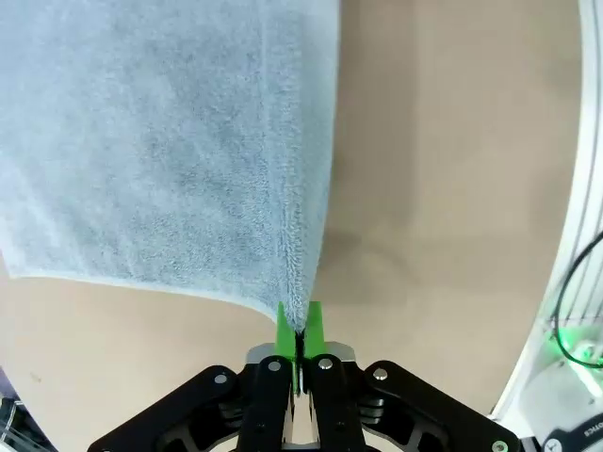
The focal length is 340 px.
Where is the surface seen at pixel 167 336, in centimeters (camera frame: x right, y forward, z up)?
(-9.9, 23.4, -7.8)

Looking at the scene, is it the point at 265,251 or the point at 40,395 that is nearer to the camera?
the point at 265,251

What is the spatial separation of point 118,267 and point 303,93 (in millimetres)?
169

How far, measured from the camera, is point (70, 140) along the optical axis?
0.183 meters

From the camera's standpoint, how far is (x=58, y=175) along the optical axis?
19.5 centimetres

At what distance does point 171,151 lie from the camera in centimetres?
17.4

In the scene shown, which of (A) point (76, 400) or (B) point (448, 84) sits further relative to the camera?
(A) point (76, 400)

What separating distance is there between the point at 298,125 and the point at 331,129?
1.6 cm

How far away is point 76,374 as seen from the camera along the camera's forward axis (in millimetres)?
280

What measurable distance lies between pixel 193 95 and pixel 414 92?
0.112 meters

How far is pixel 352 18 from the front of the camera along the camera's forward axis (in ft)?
0.467

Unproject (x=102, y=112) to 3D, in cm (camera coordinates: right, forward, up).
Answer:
(-12.0, 17.4, 7.2)

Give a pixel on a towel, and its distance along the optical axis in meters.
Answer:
(171, 141), 0.172 meters

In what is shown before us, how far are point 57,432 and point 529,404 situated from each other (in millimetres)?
700

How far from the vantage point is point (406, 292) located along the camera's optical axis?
19.4 cm

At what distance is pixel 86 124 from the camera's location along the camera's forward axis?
0.584 ft

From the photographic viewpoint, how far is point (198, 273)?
205 mm

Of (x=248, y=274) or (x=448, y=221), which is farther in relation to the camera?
(x=248, y=274)
